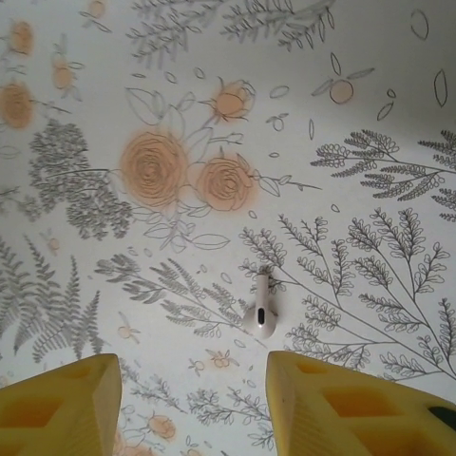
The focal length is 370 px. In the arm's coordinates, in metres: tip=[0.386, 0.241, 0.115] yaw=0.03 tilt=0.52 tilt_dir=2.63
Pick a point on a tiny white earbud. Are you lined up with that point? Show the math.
Tiny white earbud: pixel (258, 318)
Spot straight below the gripper: (280, 268)
Gap right in the image ~ -0.007 m
Gap up in the image ~ -0.022 m
Image right, in the arm's axes = (cos(yaw), sin(yaw)) = (cos(0.03), sin(0.03)) = (1.000, 0.030)
Image up, in the arm's axes = (-sin(yaw), cos(yaw)) = (-0.030, 1.000)
Move = gap right * image right + gap up * image up = -0.007 * (1.000, 0.030) + (-0.022) * (-0.030, 1.000) = (-0.006, -0.022) m
Target = tip + move = (0.386, 0.241) + (-0.006, -0.022) = (0.380, 0.219) m
Length of the move = sqrt((-0.006)**2 + (-0.022)**2) = 0.023 m
Lined up (within 0.02 m)? 0.023 >= 0.02, so no
